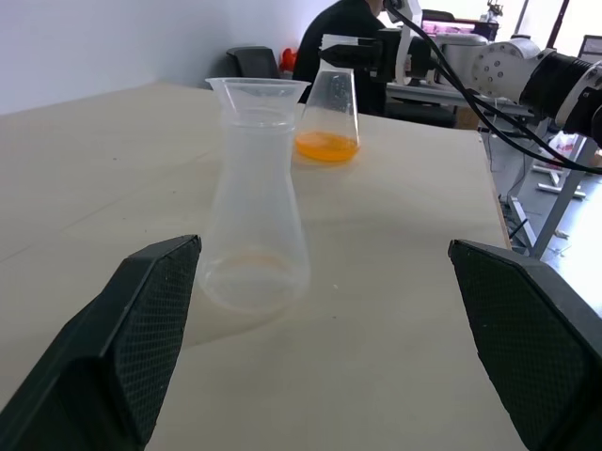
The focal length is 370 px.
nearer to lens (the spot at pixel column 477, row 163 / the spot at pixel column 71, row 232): The spot at pixel column 71, row 232
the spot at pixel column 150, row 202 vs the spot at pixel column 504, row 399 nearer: The spot at pixel column 504, row 399
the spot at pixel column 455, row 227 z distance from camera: 36 centimeters
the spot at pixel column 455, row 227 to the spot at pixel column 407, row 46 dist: 19 centimeters
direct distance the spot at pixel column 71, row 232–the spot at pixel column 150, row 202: 8 centimeters
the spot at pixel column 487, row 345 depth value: 8 centimeters
